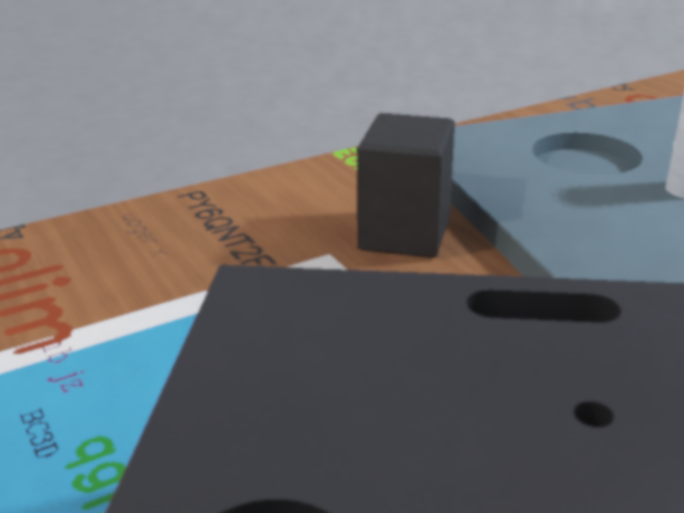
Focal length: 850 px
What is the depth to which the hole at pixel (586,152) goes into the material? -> 0.7 cm
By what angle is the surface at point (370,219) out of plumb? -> 0 deg
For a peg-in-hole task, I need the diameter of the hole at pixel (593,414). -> 0.6 cm
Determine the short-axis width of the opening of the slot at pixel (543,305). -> 0.9 cm
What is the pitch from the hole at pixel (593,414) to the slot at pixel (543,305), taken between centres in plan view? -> 2.7 cm
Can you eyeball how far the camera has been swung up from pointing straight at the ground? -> 60 deg
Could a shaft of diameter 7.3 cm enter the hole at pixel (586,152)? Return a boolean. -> false
